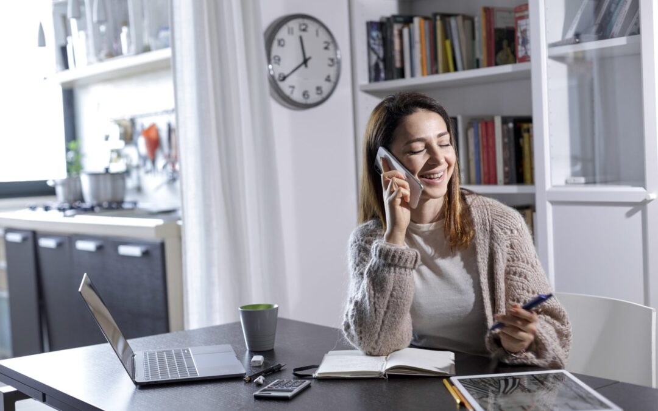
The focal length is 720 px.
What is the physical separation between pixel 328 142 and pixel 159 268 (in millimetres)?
947

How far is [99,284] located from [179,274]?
0.51m

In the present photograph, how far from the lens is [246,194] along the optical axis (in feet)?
9.68

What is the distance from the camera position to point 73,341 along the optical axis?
336 cm

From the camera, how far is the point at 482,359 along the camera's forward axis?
1.35 m

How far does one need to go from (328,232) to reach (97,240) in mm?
1025

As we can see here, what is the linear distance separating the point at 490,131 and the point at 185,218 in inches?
51.3

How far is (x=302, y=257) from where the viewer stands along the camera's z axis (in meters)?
3.19

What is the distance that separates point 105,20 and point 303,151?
1.34m

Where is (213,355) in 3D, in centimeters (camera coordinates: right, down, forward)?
(-23, 29, 141)

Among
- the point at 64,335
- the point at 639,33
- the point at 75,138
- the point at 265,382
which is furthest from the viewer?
the point at 75,138

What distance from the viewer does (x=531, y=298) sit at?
58.1 inches

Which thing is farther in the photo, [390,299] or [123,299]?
[123,299]

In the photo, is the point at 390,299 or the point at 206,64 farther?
the point at 206,64

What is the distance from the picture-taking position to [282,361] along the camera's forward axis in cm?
139

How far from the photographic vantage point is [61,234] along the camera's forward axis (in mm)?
3438

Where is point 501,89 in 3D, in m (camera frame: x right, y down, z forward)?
(0.77, -0.52, 3.22)

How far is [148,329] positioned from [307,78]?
1.26m

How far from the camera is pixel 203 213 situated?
112 inches

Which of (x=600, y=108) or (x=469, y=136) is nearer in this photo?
(x=600, y=108)

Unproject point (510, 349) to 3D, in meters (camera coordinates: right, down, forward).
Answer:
(0.34, 0.27, 1.35)

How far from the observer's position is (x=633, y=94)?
246 cm

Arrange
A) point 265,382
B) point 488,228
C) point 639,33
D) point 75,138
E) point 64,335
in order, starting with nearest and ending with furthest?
point 265,382 < point 488,228 < point 639,33 < point 64,335 < point 75,138
